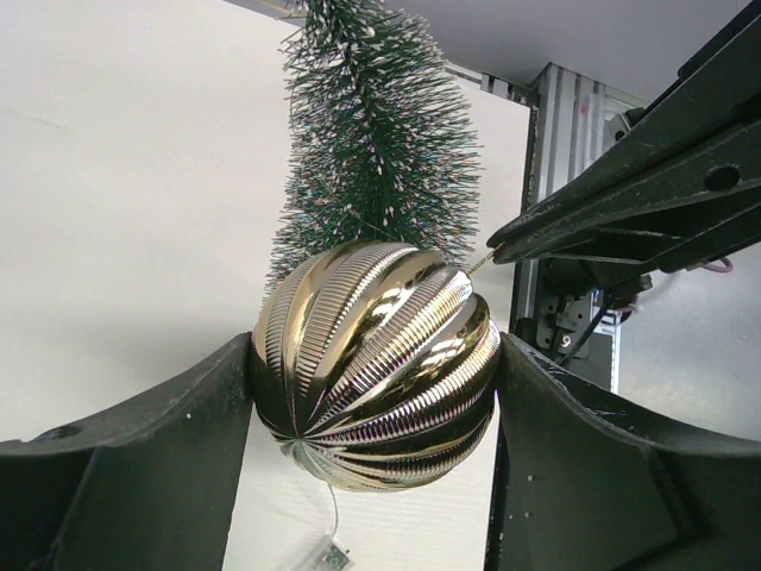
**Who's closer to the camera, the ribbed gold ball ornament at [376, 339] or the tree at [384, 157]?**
the ribbed gold ball ornament

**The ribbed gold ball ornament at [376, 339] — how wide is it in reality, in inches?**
2.6 in

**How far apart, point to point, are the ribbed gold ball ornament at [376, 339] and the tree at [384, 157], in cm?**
9.1 cm

